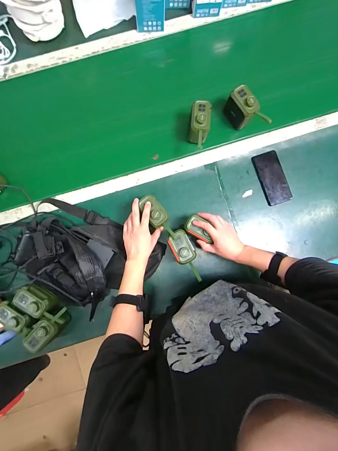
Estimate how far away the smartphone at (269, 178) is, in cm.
65.9
